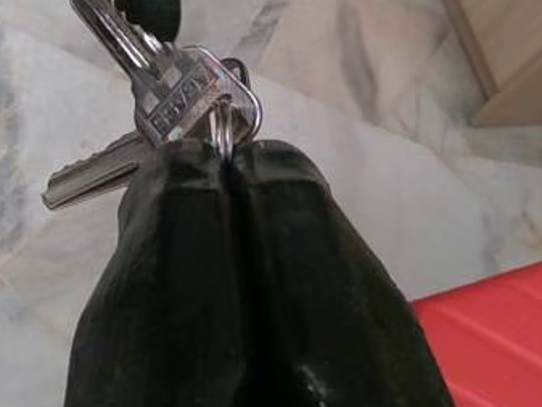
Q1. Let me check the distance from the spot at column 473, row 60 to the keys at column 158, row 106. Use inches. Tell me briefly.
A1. Around 44.1 in.

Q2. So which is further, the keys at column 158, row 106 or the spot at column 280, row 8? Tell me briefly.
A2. The spot at column 280, row 8, I'd say.

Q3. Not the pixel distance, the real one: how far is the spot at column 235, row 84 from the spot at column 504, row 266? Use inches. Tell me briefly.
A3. roughly 39.7 in

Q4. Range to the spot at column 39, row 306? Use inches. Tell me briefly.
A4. Roughly 31.1 in from the viewpoint.

